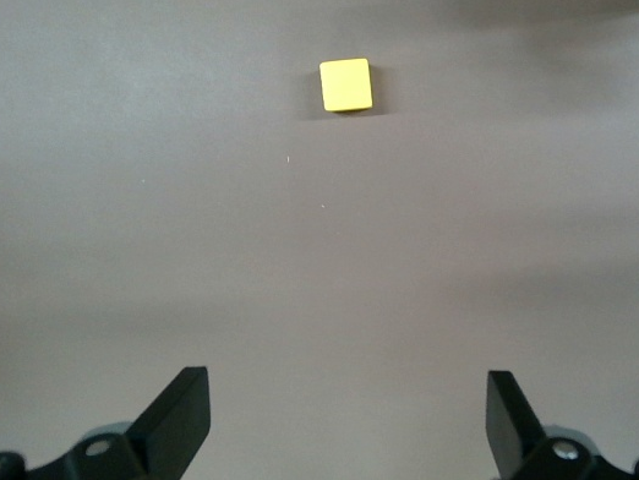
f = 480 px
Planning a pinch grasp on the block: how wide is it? 5.1 cm
